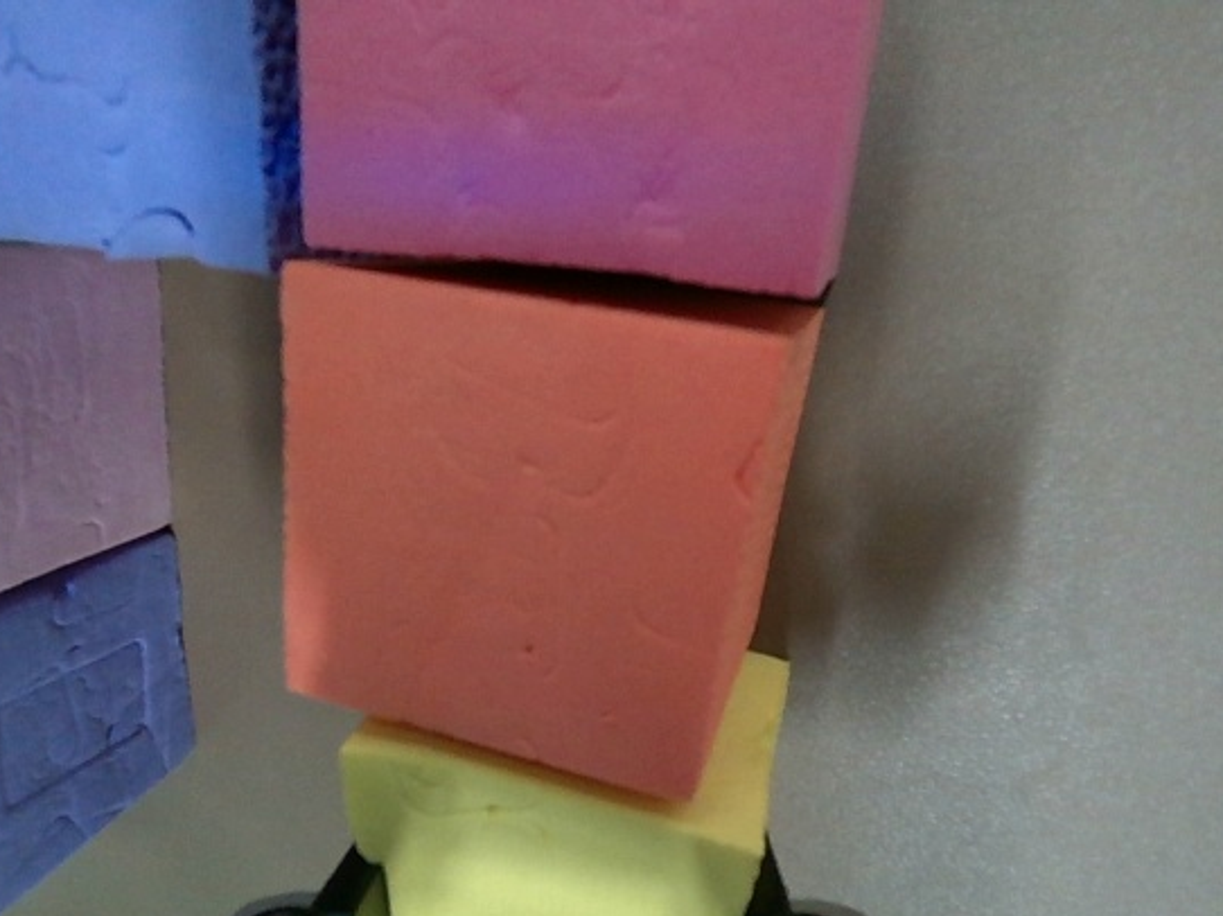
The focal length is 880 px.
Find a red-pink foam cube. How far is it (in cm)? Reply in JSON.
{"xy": [583, 125], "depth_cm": 8.9}
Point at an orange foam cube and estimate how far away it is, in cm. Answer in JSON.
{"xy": [538, 542], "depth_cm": 10.5}
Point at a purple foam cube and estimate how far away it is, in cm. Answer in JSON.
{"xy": [30, 723], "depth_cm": 16.3}
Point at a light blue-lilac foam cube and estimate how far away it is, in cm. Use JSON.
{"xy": [75, 113], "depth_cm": 10.4}
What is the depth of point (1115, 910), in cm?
16.4
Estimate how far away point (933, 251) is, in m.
0.137
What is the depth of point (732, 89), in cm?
8.4
